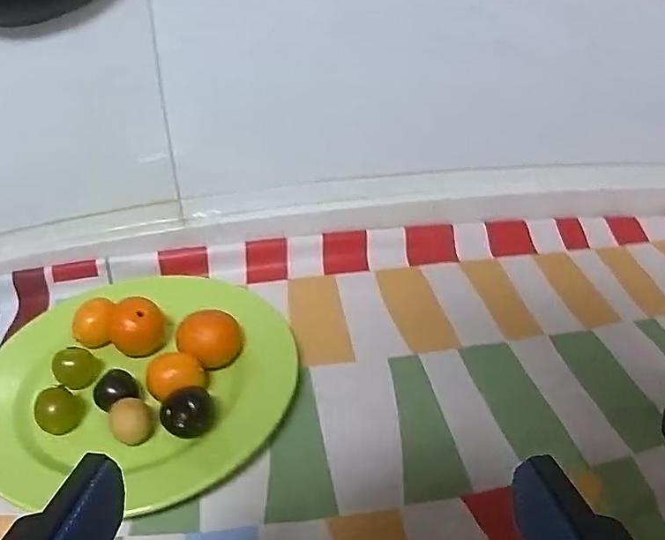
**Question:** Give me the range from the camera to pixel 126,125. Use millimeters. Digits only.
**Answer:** 391

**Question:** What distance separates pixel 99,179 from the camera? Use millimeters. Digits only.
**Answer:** 408

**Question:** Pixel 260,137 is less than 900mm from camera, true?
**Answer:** Yes.

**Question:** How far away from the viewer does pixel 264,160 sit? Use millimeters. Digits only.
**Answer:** 428

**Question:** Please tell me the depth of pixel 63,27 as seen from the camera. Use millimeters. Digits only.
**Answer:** 341

